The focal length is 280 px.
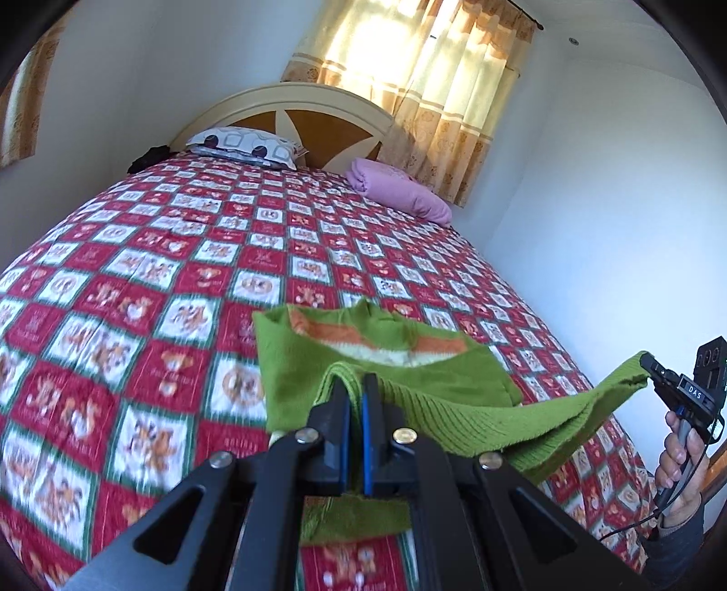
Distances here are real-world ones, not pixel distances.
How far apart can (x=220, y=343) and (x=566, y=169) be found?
2.358m

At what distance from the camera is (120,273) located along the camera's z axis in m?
0.333

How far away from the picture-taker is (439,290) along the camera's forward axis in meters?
0.709

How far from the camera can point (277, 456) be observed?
64 mm

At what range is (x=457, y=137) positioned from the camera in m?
1.532

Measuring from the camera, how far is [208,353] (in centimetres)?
30.5

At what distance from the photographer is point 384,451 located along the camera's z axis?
0.233 feet

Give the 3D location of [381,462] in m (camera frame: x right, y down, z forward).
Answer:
(0.007, 0.041, 0.067)

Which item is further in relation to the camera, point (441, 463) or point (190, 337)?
point (190, 337)

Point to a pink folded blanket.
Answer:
(400, 191)

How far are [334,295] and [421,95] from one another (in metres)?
1.645

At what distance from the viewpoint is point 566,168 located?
1.433 m

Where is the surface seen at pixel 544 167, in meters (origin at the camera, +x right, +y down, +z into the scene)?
(1.531, -1.148, 1.638)

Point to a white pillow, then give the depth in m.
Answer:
[248,147], 1.133 m

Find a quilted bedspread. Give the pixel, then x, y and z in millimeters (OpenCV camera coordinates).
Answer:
[182, 254], at (-316, -103, 436)

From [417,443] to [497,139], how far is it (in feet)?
7.692

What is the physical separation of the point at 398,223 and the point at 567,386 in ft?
2.931

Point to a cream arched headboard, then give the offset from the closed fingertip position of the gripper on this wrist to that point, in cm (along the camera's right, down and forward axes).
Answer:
(291,97), offset (-37.2, -129.1, 113.5)

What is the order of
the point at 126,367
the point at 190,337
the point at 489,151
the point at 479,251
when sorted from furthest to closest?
the point at 479,251
the point at 489,151
the point at 190,337
the point at 126,367

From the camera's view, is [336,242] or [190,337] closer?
[190,337]

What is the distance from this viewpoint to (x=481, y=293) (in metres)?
0.842
